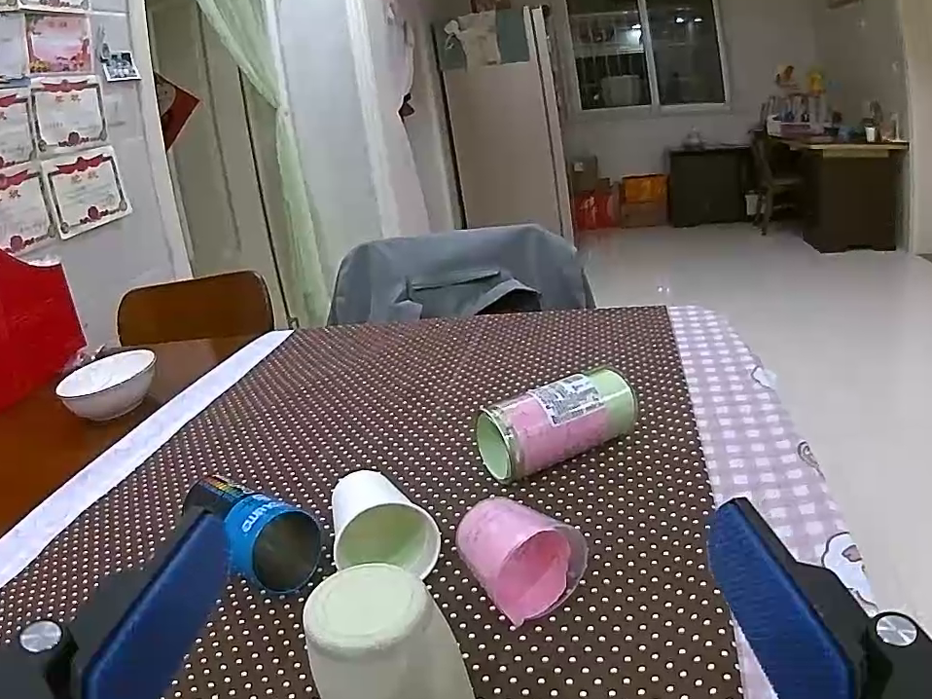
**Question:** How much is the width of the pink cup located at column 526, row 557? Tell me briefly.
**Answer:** Approximately 6.2 cm.

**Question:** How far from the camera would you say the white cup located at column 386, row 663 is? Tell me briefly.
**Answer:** Around 22.7 cm.

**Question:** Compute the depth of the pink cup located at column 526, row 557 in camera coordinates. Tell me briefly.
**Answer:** It's roughly 35.0 cm from the lens.

